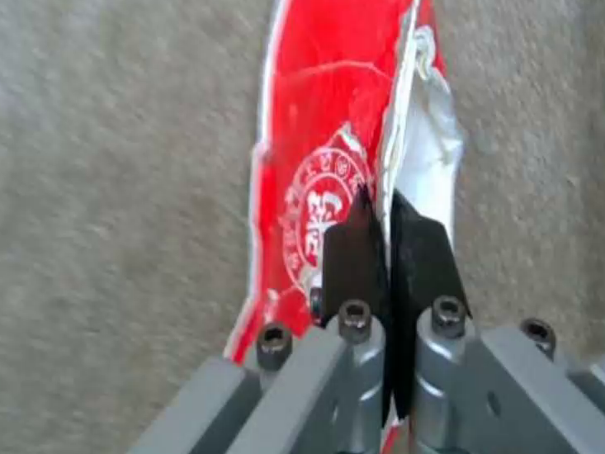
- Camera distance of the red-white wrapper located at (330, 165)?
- Around 145 millimeters.
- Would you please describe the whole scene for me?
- A gripper with black fingertips and grey metal-looking linkages is pinching a crumpled, flattened red and white item that looks like a wrapper or package. Behind it is a plain, speckled grey-brown surface that is somewhat out of focus.
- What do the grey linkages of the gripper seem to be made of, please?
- They seem to be made of metal.
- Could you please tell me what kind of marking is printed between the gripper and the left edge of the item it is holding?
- It is a white circular emblem with a character-like symbol in the middle and small writing around it.
